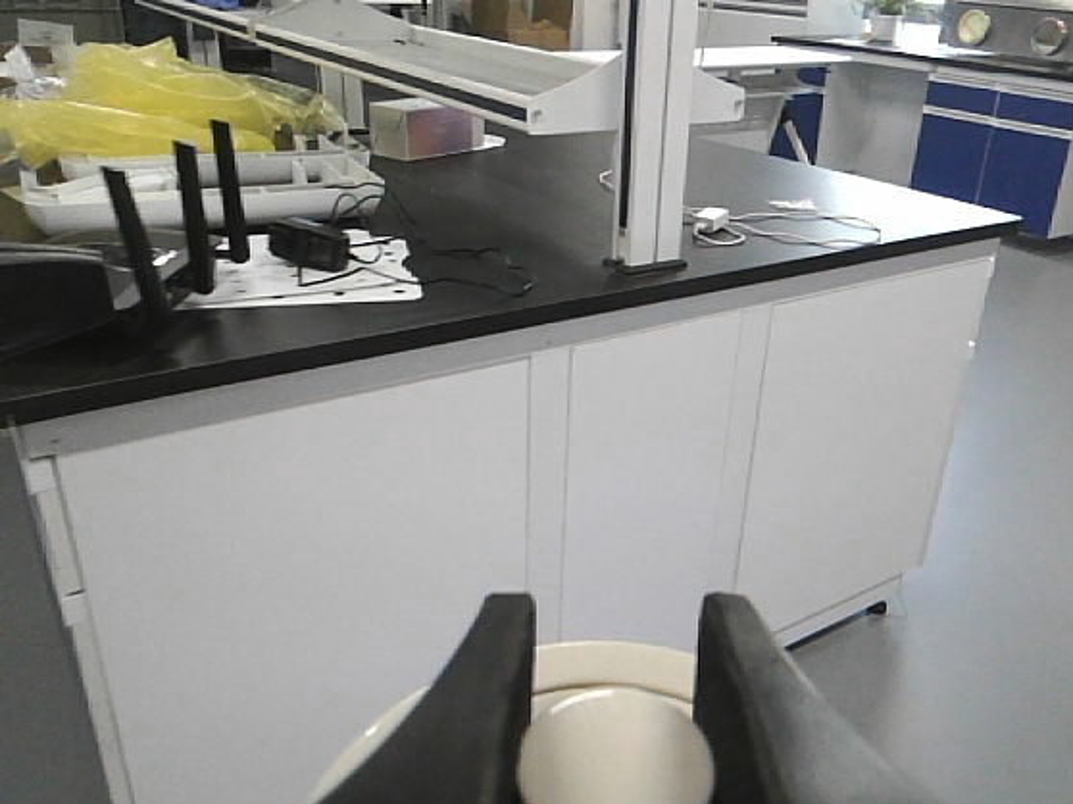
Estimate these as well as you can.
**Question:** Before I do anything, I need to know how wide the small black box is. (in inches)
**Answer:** 2.2

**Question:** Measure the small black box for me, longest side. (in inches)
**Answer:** 4.0

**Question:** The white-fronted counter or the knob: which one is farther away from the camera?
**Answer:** white-fronted counter

